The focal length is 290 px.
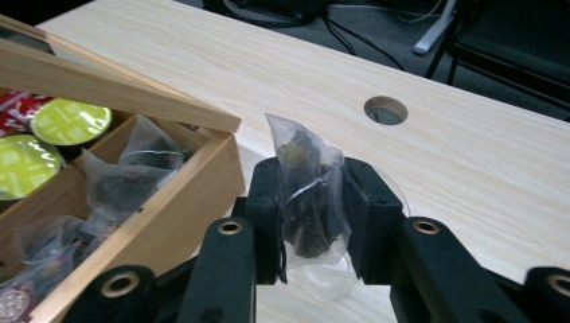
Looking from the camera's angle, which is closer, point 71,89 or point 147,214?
point 71,89

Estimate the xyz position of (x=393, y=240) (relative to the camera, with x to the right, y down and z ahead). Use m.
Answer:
(0.027, 0.020, 0.072)

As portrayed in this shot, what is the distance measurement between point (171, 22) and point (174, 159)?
35.3cm

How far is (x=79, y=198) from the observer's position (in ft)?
0.70

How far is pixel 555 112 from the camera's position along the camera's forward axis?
1.21m

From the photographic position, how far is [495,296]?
47mm

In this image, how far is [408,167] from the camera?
28.8 cm

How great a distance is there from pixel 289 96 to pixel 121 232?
0.804 ft

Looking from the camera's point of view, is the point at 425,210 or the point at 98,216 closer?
the point at 98,216

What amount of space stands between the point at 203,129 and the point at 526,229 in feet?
0.92

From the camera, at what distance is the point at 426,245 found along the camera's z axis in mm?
61

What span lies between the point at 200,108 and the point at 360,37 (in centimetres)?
163.3

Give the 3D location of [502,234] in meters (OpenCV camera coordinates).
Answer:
(0.183, 0.062, 0.244)

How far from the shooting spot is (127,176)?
199 mm

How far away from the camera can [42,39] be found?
265 mm

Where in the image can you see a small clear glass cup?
(323, 279)

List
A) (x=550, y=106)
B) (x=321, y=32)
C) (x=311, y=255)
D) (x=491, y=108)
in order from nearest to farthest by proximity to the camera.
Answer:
(x=311, y=255), (x=491, y=108), (x=550, y=106), (x=321, y=32)

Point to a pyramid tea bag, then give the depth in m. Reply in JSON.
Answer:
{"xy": [308, 195], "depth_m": 0.085}

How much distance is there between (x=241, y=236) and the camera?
6.4 centimetres
